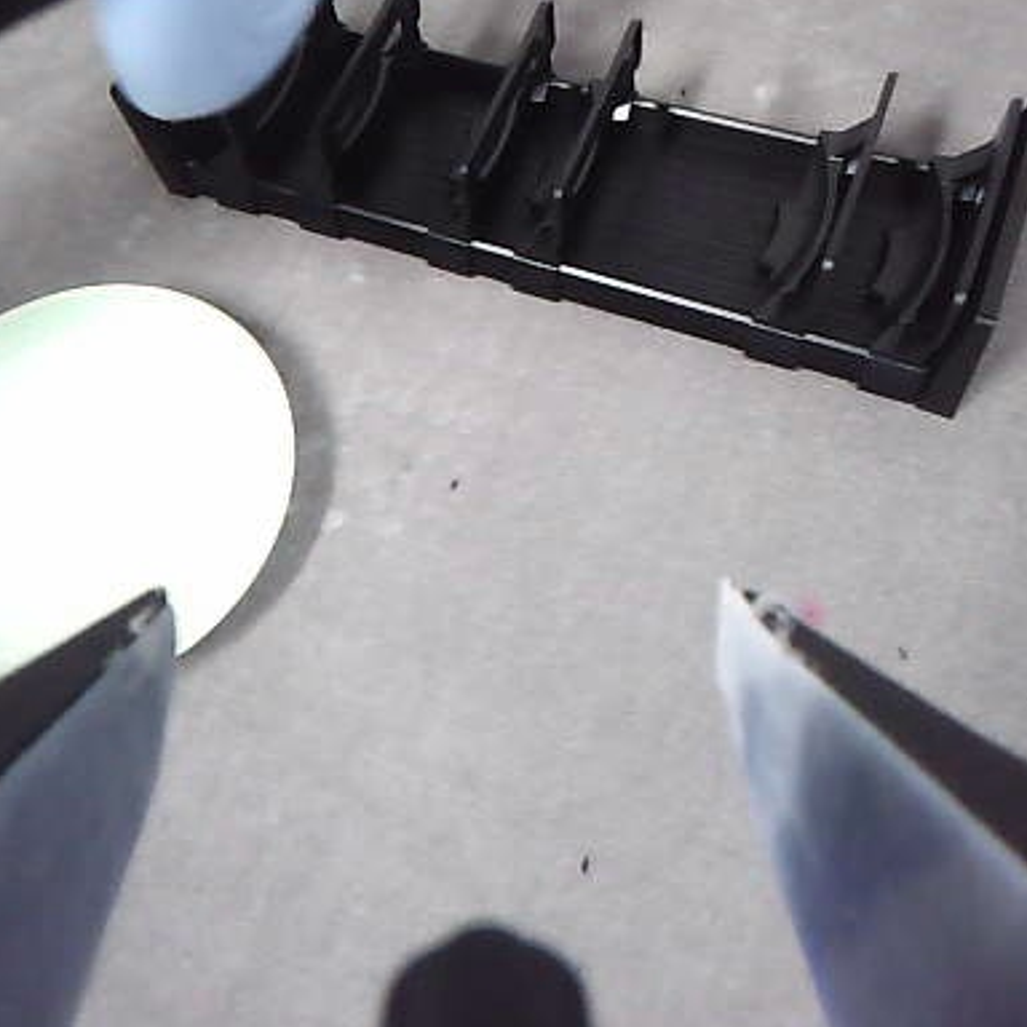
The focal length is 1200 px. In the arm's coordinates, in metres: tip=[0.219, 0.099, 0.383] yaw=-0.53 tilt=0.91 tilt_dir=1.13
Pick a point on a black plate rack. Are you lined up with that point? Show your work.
Black plate rack: at (827, 255)
Where the gripper would land if lowered straight down: (580, 979)
Error right in the image ~ 0.117 m
Error up in the image ~ 0.271 m
Image right, in the arm's axes = (cos(yaw), sin(yaw)) = (cos(-0.53), sin(-0.53)) = (0.863, -0.506)
Image up, in the arm's axes = (-sin(yaw), cos(yaw)) = (0.506, 0.863)
Move = error right * image right + error up * image up = 0.117 * (0.863, -0.506) + 0.271 * (0.506, 0.863) = (0.238, 0.175) m
New position = tip + move = (0.219, 0.099) + (0.238, 0.175) = (0.457, 0.274) m
Length of the move = sqrt(0.238**2 + 0.175**2) = 0.295 m
Lined up (within 0.02 m)? 0.295 >= 0.02, so no
